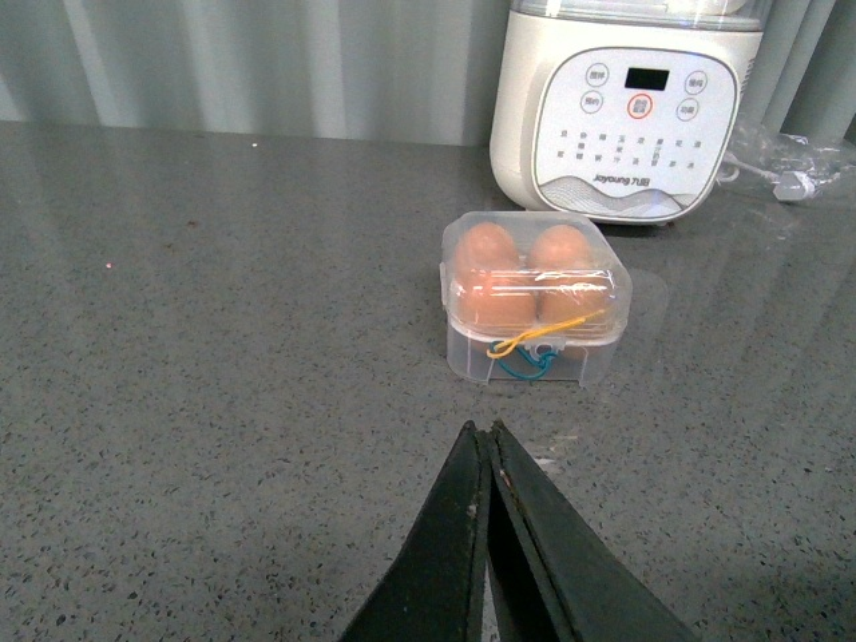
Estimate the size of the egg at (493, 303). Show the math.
Real size ~ 4.2 cm
Opposite edges: (457, 302), (536, 306)
Size in pixels = sqrt((536 - 457)**2 + (306 - 302)**2) = 79 px
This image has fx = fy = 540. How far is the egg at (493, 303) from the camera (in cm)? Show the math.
Depth = focal length * real size / size in pixels = 540 * 4.2 / 79 = 28.7 cm
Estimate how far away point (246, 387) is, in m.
0.293
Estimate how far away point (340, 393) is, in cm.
29.2
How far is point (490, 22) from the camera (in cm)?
62.4
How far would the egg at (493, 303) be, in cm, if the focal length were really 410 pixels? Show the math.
Depth = focal length * real size / size in pixels = 410 * 4.2 / 79 = 21.8 cm
